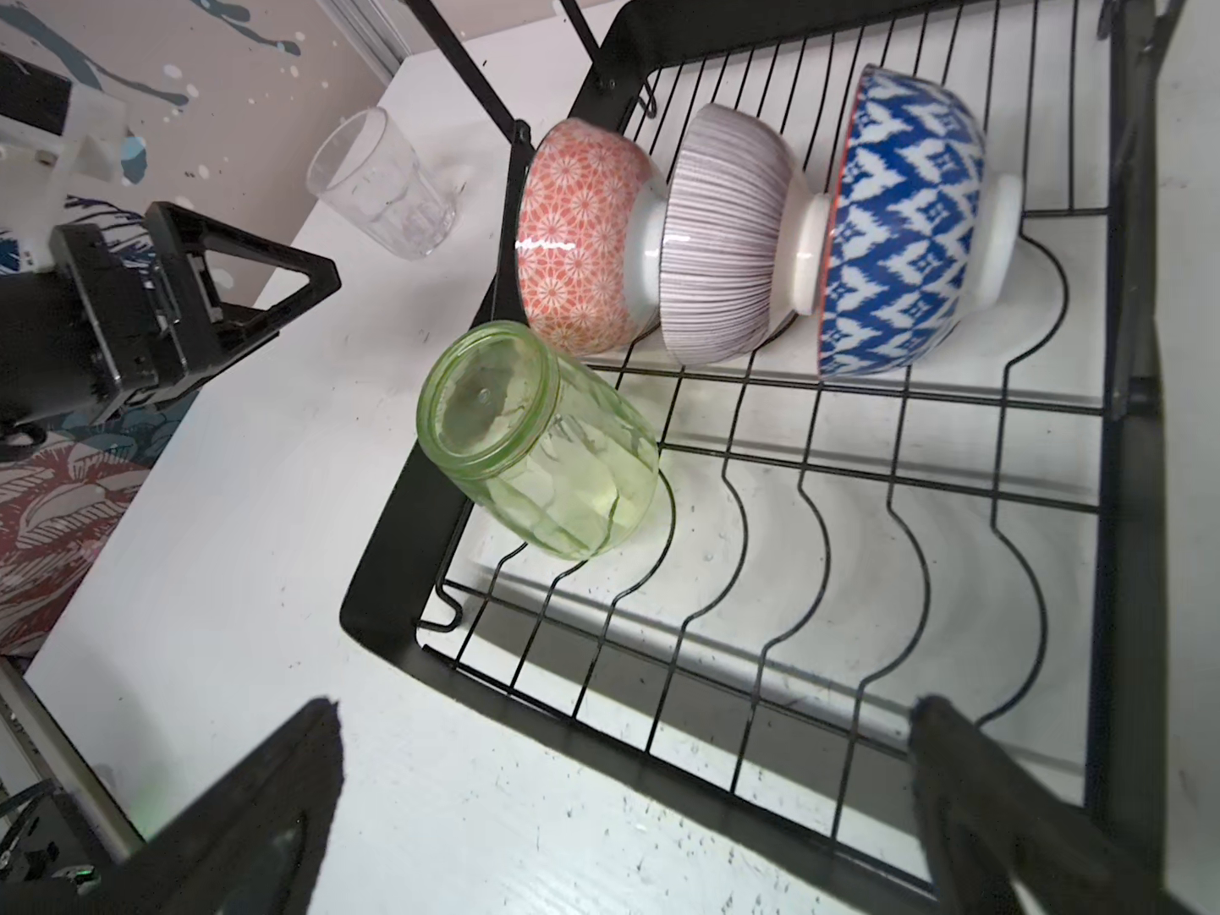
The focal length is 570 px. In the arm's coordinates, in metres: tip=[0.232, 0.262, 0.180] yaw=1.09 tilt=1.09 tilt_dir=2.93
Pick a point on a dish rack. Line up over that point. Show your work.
Dish rack: at (739, 634)
Going straight down, the gripper lands at: (812, 753)
Error right in the picture ≈ -0.024 m
Error up in the picture ≈ 0.043 m
Picture right, in the arm's axes = (cos(yaw), sin(yaw)) = (cos(1.09), sin(1.09)) = (0.462, 0.887)
Picture up, in the arm's axes = (-sin(yaw), cos(yaw)) = (-0.887, 0.462)
Move = error right × picture right + error up × picture up = -0.024 × (0.462, 0.887) + 0.043 × (-0.887, 0.462) = (-0.049, -0.001) m
Target = tip + move = (0.232, 0.262) + (-0.049, -0.001) = (0.183, 0.261) m
Length of the move = √((-0.049)² + (-0.001)²) = 0.049 m
Lined up already (within 0.02 m)? 0.049 ≥ 0.02, so no
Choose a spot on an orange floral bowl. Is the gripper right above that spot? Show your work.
Orange floral bowl: at (597, 194)
Going straight down, the gripper lands at: (812, 753)
Error right in the picture ≈ -0.038 m
Error up in the picture ≈ 0.200 m
Picture right, in the arm's axes = (cos(yaw), sin(yaw)) = (cos(1.09), sin(1.09)) = (0.462, 0.887)
Picture up, in the arm's axes = (-sin(yaw), cos(yaw)) = (-0.887, 0.462)
Move = error right × picture right + error up × picture up = -0.038 × (0.462, 0.887) + 0.200 × (-0.887, 0.462) = (-0.195, 0.059) m
Target = tip + move = (0.232, 0.262) + (-0.195, 0.059) = (0.037, 0.321) m
Length of the move = √((-0.195)² + 0.059²) = 0.204 m
Lined up (within 0.02 m)? 0.204 ≥ 0.02, so no
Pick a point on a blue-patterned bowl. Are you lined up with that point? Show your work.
Blue-patterned bowl: at (919, 222)
Going straight down, the gripper lands at: (812, 753)
Error right in the picture ≈ 0.077 m
Error up in the picture ≈ 0.135 m
Picture right, in the arm's axes = (cos(yaw), sin(yaw)) = (cos(1.09), sin(1.09)) = (0.462, 0.887)
Picture up, in the arm's axes = (-sin(yaw), cos(yaw)) = (-0.887, 0.462)
Move = error right × picture right + error up × picture up = 0.077 × (0.462, 0.887) + 0.135 × (-0.887, 0.462) = (-0.084, 0.131) m
Target = tip + move = (0.232, 0.262) + (-0.084, 0.131) = (0.148, 0.393) m
Length of the move = √((-0.084)² + 0.131²) = 0.156 m
Lined up (within 0.02 m)? 0.156 ≥ 0.02, so no
